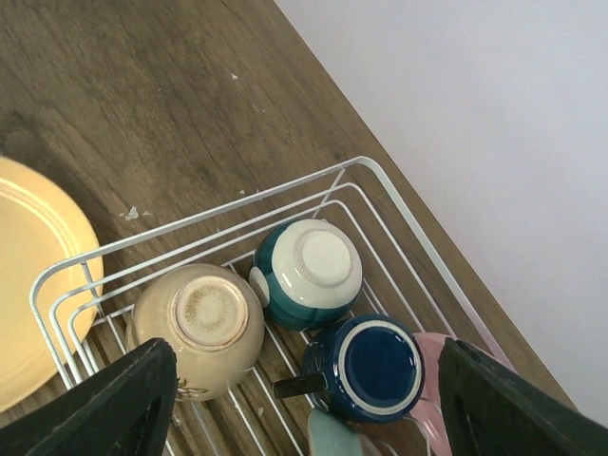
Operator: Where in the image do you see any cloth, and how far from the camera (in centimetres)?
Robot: I can't spot any cloth.
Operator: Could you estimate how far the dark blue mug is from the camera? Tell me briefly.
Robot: Maybe 28.6 cm.
